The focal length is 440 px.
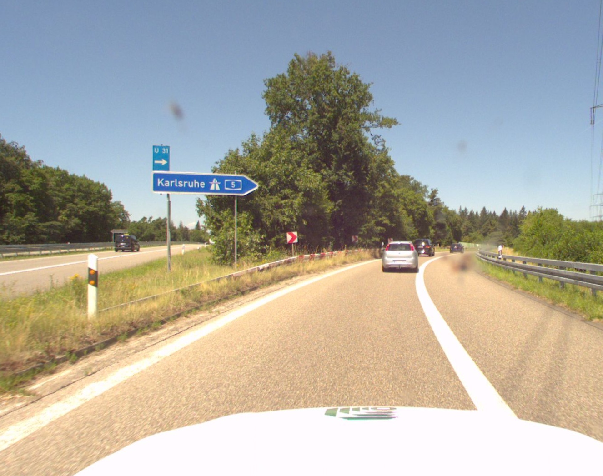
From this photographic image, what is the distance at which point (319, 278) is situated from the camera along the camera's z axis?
1641 centimetres

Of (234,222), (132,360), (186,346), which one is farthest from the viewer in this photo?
(234,222)

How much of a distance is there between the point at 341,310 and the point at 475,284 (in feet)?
22.9

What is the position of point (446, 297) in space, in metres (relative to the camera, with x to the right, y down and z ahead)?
(3.76, 1.50, 10.90)

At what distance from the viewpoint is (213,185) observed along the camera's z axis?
17891 mm

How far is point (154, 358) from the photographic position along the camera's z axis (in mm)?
5642

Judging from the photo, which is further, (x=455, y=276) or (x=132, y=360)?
(x=455, y=276)

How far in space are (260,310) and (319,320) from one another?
1.61 m

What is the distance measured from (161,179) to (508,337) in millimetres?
14516

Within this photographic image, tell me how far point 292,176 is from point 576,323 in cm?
2119

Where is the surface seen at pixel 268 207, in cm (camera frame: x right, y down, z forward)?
(-167, -167, 2496)

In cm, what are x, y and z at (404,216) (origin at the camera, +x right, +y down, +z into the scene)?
(1688, -337, 6938)

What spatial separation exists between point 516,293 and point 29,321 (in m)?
11.0

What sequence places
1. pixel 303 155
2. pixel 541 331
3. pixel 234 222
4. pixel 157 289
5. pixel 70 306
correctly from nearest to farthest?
pixel 541 331, pixel 70 306, pixel 157 289, pixel 234 222, pixel 303 155

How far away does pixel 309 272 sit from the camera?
61.1ft

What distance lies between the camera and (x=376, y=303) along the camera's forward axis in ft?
32.1

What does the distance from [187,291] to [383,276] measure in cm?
958

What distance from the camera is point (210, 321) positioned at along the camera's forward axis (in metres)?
7.97

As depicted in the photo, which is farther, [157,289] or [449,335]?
[157,289]

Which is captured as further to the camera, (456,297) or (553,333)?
(456,297)

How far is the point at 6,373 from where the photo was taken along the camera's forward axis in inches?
187

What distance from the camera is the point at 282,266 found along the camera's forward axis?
54.4ft

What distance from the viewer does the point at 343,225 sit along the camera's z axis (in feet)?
118
